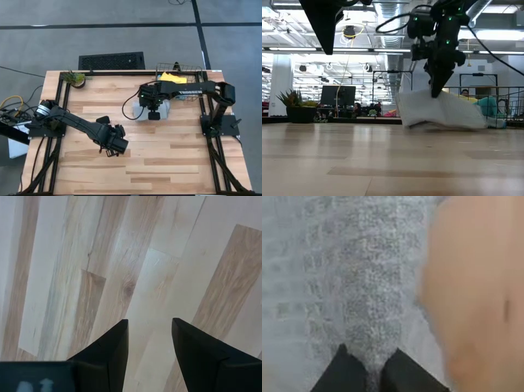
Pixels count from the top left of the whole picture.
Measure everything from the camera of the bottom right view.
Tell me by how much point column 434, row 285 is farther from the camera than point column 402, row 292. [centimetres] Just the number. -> 9.5
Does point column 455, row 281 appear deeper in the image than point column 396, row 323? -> yes
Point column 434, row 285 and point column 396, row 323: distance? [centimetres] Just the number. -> 10.0
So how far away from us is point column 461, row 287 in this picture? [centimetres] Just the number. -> 20.2
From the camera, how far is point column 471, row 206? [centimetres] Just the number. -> 19.7
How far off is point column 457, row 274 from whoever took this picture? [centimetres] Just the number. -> 20.1
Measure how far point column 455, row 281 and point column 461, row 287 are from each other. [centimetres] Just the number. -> 0.4
